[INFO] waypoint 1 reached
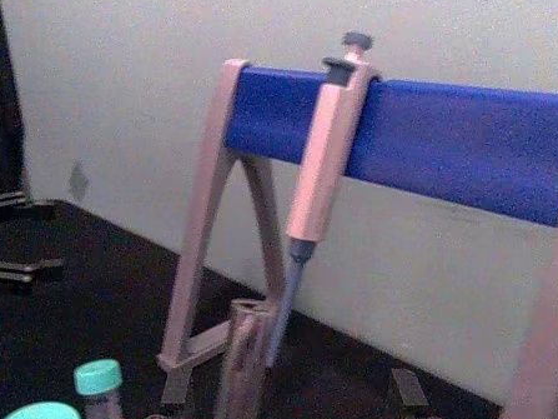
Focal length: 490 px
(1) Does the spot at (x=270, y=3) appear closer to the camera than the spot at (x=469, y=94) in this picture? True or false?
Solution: false
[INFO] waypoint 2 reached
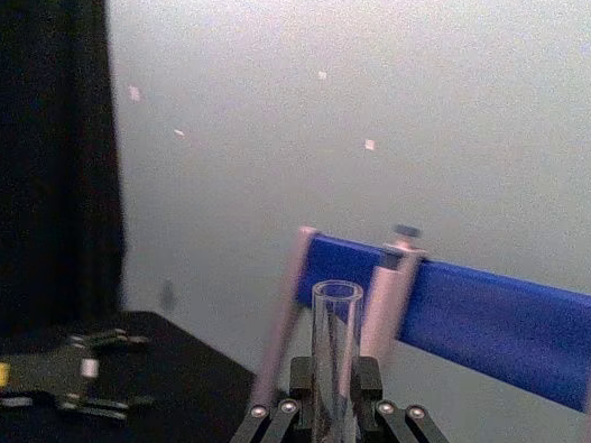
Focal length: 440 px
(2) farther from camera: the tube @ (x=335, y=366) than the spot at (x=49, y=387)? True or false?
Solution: false
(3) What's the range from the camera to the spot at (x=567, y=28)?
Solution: That's 35.1 cm.
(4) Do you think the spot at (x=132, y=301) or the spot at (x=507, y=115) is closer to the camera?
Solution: Should be the spot at (x=507, y=115).
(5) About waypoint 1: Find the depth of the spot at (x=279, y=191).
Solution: About 55.2 cm.
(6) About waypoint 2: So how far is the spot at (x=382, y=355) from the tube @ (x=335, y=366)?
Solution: Just about 20.8 cm.
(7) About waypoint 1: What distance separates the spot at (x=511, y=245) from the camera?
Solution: Maybe 40.2 cm.
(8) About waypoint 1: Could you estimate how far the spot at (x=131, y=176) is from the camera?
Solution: Somewhere near 74.2 cm.
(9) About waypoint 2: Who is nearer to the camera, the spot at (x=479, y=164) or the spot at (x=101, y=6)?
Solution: Going with the spot at (x=479, y=164).
